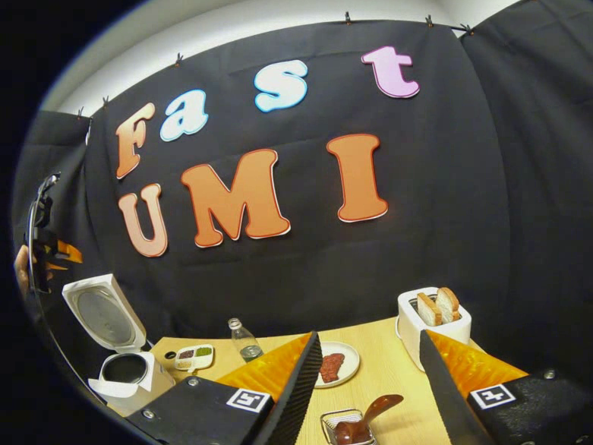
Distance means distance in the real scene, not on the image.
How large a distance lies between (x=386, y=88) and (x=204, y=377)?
4.035 ft

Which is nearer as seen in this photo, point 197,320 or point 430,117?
point 430,117

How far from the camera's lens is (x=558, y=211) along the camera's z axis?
1.351ft

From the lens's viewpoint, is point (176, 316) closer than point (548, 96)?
No

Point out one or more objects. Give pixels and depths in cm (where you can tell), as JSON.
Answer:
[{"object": "clear bottle", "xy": [245, 340]}, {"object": "small plate", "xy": [351, 366], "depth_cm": 52.0}, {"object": "small divided dish", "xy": [195, 357], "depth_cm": 68.9}, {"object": "wooden spoon", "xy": [372, 413]}, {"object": "table", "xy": [380, 373], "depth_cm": 46.5}, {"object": "open rice cooker", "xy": [121, 370]}]

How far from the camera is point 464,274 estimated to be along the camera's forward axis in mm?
717

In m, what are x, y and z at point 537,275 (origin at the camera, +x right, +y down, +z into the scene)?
(0.796, 0.212, 0.505)

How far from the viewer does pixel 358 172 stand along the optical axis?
2.389ft

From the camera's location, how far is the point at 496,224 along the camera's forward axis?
2.210ft

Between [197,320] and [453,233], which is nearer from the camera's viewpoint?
[453,233]

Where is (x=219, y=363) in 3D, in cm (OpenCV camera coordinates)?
(-30.0, 51.2, 66.0)

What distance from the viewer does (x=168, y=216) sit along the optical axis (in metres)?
0.85

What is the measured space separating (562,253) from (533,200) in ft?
0.78

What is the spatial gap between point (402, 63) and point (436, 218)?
2.224 ft

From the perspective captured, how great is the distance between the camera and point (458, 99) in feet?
2.11

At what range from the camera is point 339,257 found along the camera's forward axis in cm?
77.3

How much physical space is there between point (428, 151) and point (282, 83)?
574 millimetres

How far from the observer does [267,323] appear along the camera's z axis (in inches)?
33.43
